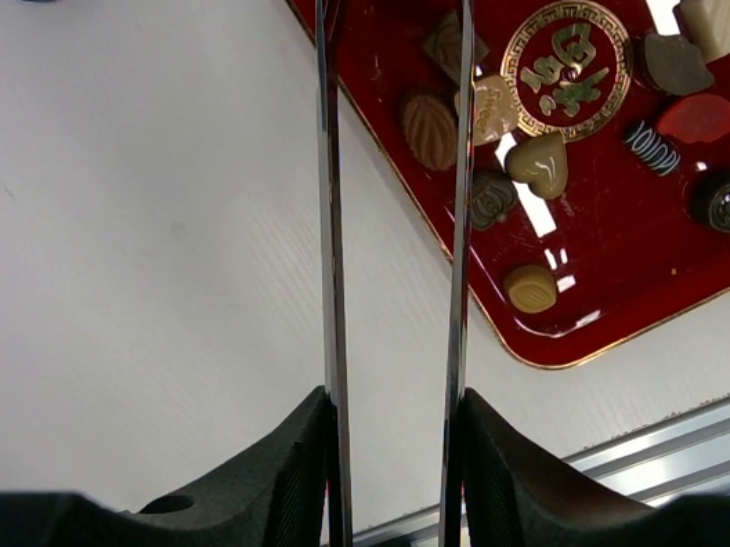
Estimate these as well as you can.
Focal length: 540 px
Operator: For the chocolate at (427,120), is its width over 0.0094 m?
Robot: yep
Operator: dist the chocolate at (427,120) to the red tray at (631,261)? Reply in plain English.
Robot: They're about 0.120 m apart.
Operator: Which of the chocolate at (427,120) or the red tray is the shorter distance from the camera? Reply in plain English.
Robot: Closer: the chocolate
